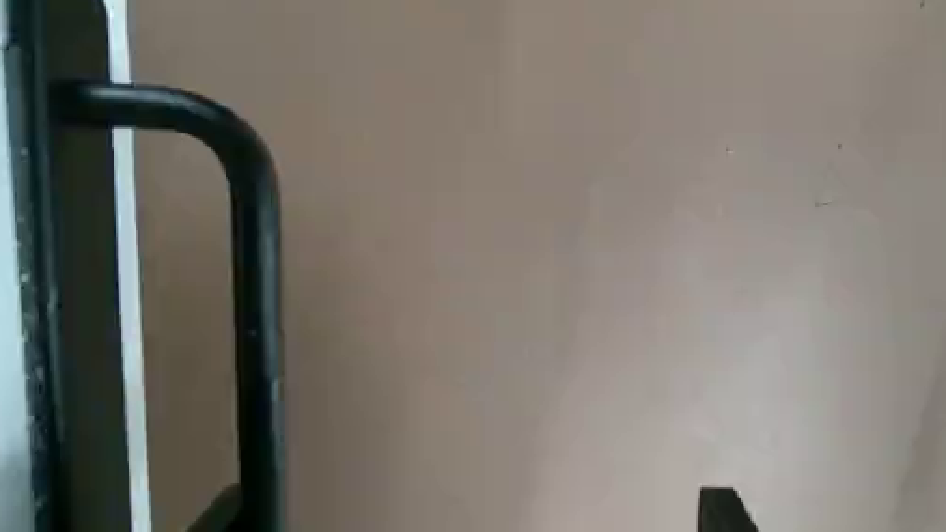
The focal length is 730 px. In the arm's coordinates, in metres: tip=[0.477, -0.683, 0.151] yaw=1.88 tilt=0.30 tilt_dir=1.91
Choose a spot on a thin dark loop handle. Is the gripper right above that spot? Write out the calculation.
Thin dark loop handle: at (83, 103)
Where the gripper would land: (406, 345)
Error right in the image ≈ -0.068 m
Error up in the image ≈ 0.080 m
Image right, in the arm's axes = (cos(yaw), sin(yaw)) = (cos(1.88), sin(1.88)) = (-0.304, 0.953)
Image up, in the arm's axes = (-sin(yaw), cos(yaw)) = (-0.953, -0.304)
Move = error right · image right + error up · image up = -0.068 · (-0.304, 0.953) + 0.080 · (-0.953, -0.304) = (-0.056, -0.089) m
Target = tip + move = (0.477, -0.683) + (-0.056, -0.089) = (0.421, -0.772) m
Length of the move = √((-0.056)² + (-0.089)²) = 0.105 m
Lined up (within 0.02 m)? 0.105 ≥ 0.02, so no
